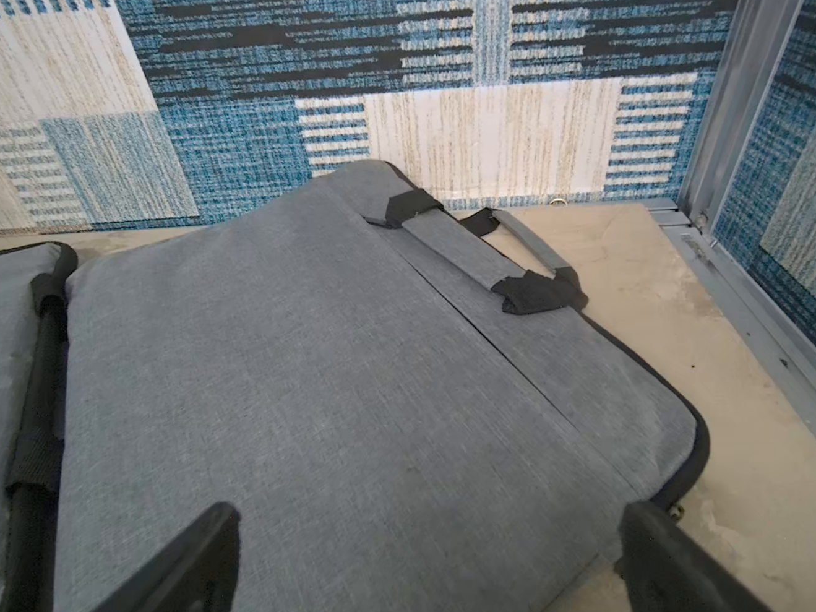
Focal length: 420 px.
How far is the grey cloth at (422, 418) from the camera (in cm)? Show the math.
Actual size ~ 34.7 cm
Endpoints: (66, 407), (693, 427)
Size in the image = sqrt((693 - 66)**2 + (427 - 407)**2) = 627 px
Depth = focal length * actual size / size in the image = 420 * 34.7 / 627 = 23.2 cm
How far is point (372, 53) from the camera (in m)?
0.41
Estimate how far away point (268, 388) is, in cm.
23.9
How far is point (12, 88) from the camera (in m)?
0.42
